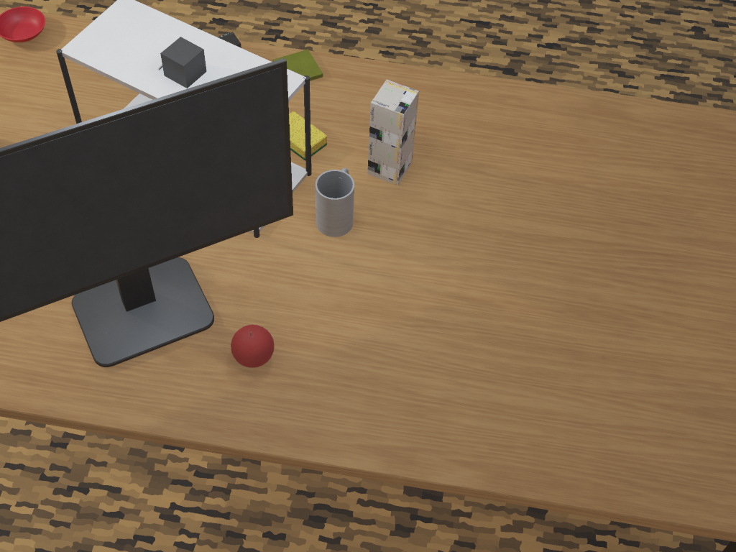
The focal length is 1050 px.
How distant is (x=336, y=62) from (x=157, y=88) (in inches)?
21.02

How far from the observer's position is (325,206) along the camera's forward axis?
191.1cm

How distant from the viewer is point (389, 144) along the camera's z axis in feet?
6.477

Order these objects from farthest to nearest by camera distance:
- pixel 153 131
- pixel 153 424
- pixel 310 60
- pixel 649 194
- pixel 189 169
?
pixel 310 60 → pixel 649 194 → pixel 153 424 → pixel 189 169 → pixel 153 131

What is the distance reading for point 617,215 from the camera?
2030 mm

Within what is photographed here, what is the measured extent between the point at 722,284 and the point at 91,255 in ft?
3.711

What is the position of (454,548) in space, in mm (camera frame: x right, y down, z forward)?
(191, 602, 2313)

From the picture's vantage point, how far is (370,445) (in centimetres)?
172.8

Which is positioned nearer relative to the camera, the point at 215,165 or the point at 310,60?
the point at 215,165

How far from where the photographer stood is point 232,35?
7.313 feet

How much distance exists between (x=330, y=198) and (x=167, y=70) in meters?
0.362

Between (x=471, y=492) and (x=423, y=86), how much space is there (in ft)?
3.003

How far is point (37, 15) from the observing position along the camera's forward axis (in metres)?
2.281

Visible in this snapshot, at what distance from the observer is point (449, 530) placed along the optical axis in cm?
233.7

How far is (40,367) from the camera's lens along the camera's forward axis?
1795mm

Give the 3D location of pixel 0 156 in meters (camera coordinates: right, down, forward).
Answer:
(-0.504, -0.164, 1.438)

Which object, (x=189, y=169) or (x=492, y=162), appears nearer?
(x=189, y=169)
